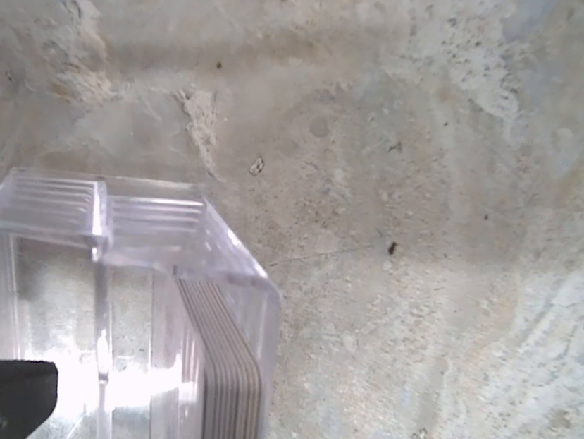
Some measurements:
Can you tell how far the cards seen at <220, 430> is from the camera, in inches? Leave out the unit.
2.8

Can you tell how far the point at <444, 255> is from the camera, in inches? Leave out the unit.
5.7

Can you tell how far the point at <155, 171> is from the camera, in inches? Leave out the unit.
5.4

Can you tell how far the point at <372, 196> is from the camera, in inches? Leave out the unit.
5.5

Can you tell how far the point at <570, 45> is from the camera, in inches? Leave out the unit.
5.2

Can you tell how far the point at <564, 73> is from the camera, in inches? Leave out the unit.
5.3

